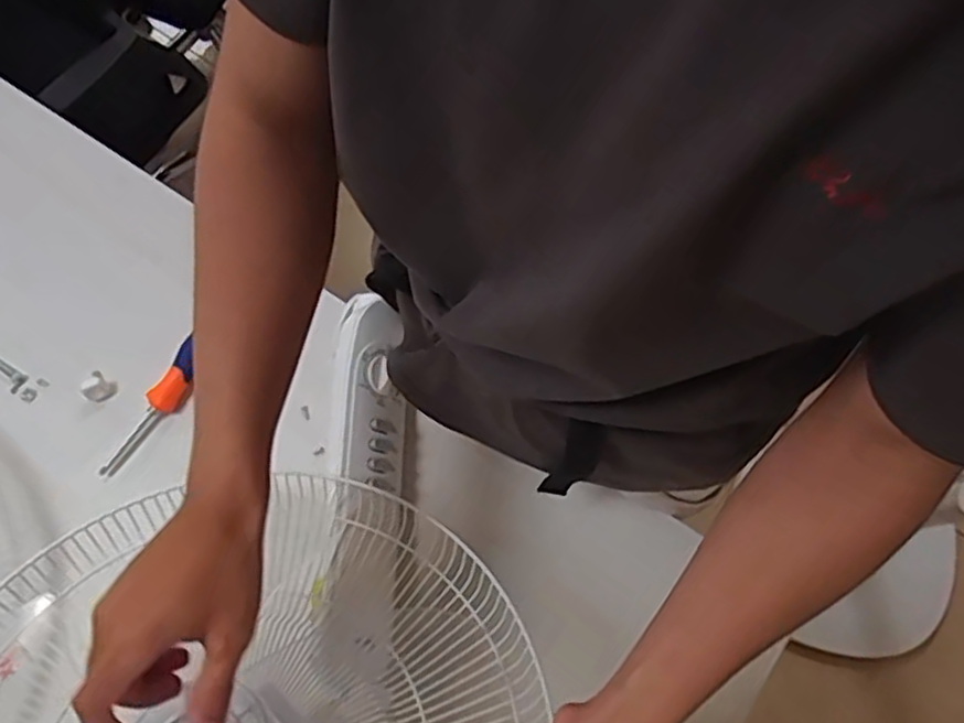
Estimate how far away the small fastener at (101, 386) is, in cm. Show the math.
Endpoints: (84, 379), (111, 397)
Physical span ≈ 3.2 cm
Apparent span = √((111 - 84)² + (397 - 379)²) = 32 px
Focal length ≈ 760 px
Distance from the camera = focal length × physical span / apparent span = 760 × 3.2 / 32 = 76.0 cm
